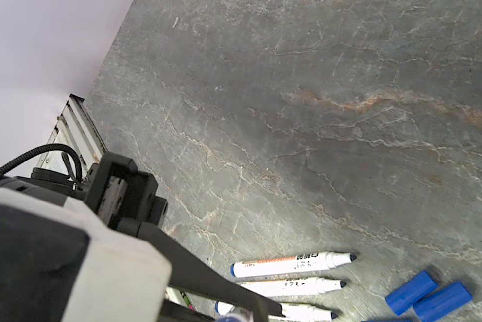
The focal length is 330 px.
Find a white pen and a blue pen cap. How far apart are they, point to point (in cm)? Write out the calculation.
White pen: pixel (302, 313), depth ≈ 27.9 cm
Blue pen cap: pixel (407, 295), depth ≈ 23.3 cm
Gap in the image plane ≈ 7.0 cm
Depth gap = 27.9 - 23.3 = 4.6 cm
Distance = sqrt(gap in the image plane^2 + depth gap^2) = sqrt(7.0^2 + 4.6^2) = 8.4 cm
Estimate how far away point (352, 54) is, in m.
0.310
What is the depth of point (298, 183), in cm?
31.9
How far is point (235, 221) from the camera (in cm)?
35.9
